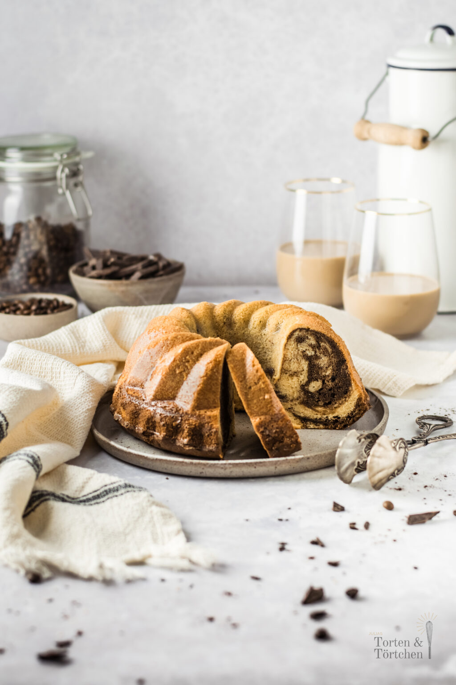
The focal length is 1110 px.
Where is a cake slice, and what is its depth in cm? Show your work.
Position in the image: (262, 402)
Opposite edges: (234, 345), (288, 455)
Size in the image = √((288 − 234)² + (455 − 345)²) = 123 px
True size ≈ 9.8 cm
Distance from the camera = focal length × true size ÷ size in the image = 1110 × 9.8 ÷ 123 = 88.4 cm
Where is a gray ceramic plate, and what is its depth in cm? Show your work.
Position in the image: (239, 449)
Opposite edges: (104, 449), (383, 431)
Size in the image = √((383 − 104)² + (449 − 431)²) = 280 px
True size ≈ 23.0 cm
Distance from the camera = focal length × true size ÷ size in the image = 1110 × 23.0 ÷ 280 = 91.2 cm
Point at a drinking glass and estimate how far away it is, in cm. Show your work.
Position in the image: (392, 266)
Opposite edges: (391, 200), (394, 334)
Size in the image = √((394 − 391)² + (334 − 200)²) = 134 px
True size ≈ 14.2 cm
Distance from the camera = focal length × true size ÷ size in the image = 1110 × 14.2 ÷ 134 = 117.6 cm
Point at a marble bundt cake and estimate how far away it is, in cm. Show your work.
Position in the image: (201, 380)
Opposite edges: (116, 388), (351, 361)
Size in the image = √((351 − 116)² + (388 − 361)²) = 237 px
True size ≈ 20.4 cm
Distance from the camera = focal length × true size ÷ size in the image = 1110 × 20.4 ÷ 237 = 95.5 cm
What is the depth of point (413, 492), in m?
0.863
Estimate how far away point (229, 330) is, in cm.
99.7
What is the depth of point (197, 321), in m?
0.992
